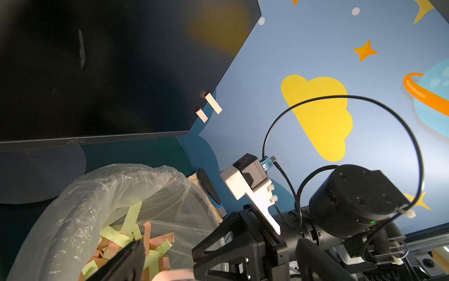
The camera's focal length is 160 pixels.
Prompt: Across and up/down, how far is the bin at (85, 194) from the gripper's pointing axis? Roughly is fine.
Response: 6in to the left, 1in down

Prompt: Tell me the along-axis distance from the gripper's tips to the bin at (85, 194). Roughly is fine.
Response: approx. 3in

